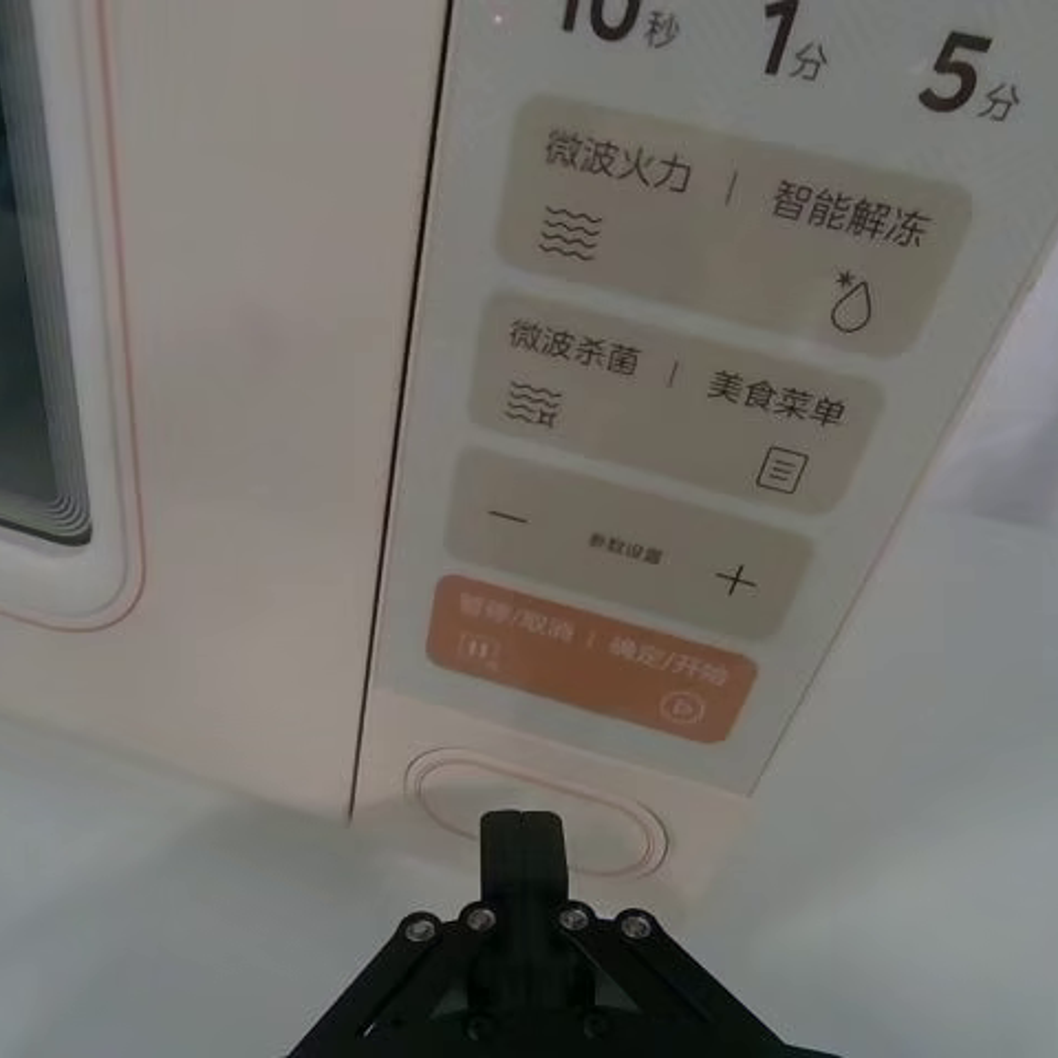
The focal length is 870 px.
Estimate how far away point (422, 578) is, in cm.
15.8
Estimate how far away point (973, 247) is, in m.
0.108
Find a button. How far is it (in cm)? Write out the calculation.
Position in the image: (618, 838)
Opposite edges: (407, 775), (664, 854)
Size in pixels = sqrt((664 - 407)^2 + (854 - 775)^2) = 269 px
True size: about 5.8 cm
Depth = focal length * true size / size in pixels = 870 * 5.8 / 269 = 18.8 cm
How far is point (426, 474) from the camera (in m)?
0.146
